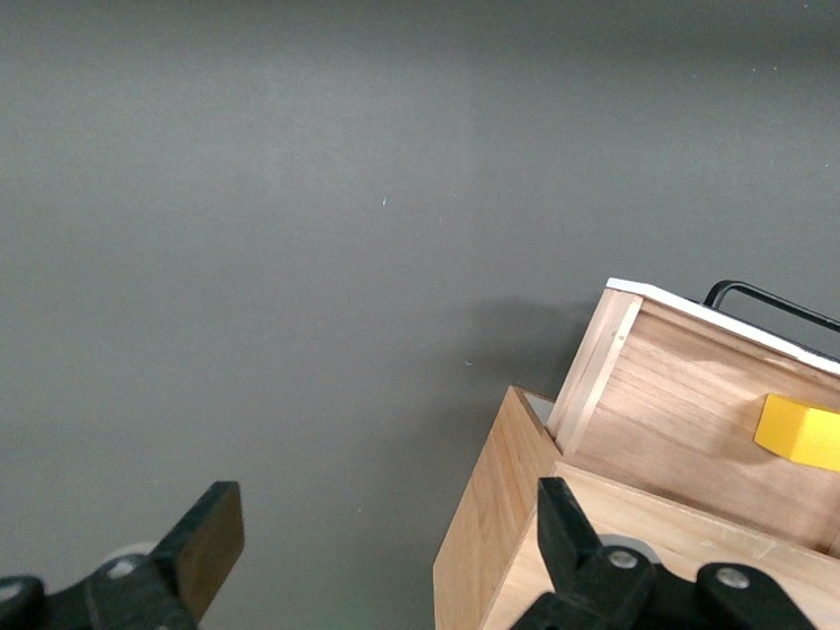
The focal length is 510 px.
- remaining end effector advance to the drawer at (681, 394), in millimetres?
- 299mm more.
- Test item: indicate whether the drawer at (681, 394) is located left or right of the gripper.
- The drawer at (681, 394)? right.
- Give me the fingertip distance to the block at (801, 435). Give it in millimetres.
- Distance is 414mm.
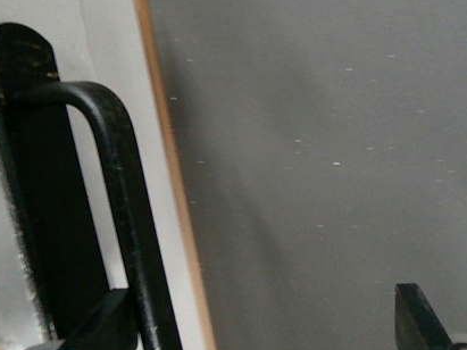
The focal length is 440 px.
- Test item: indicate whether the black bar handle at (123, 210) is located left or right of the gripper.
- The black bar handle at (123, 210)? left.
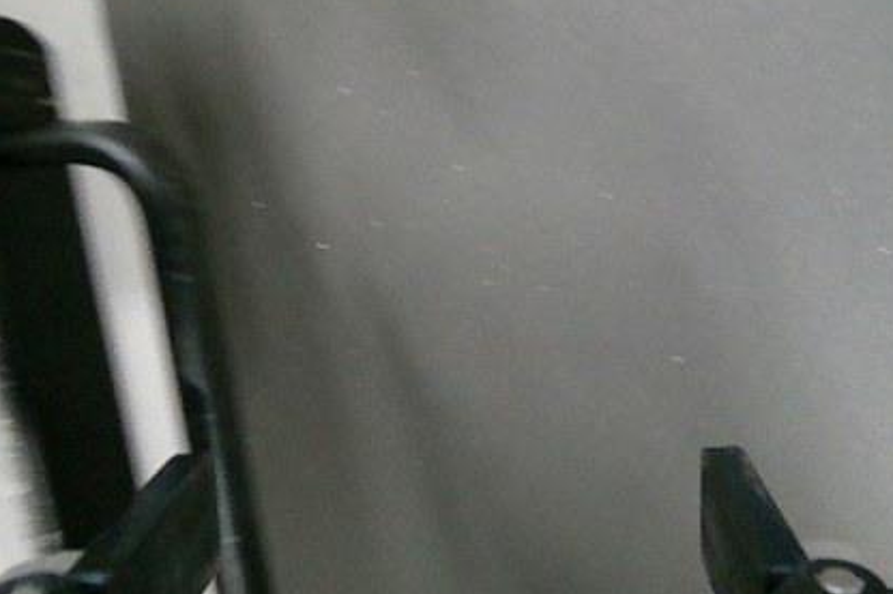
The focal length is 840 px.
- Test item: indicate whether the black bar handle at (177, 290) is located left or right of the gripper.
- The black bar handle at (177, 290)? left.
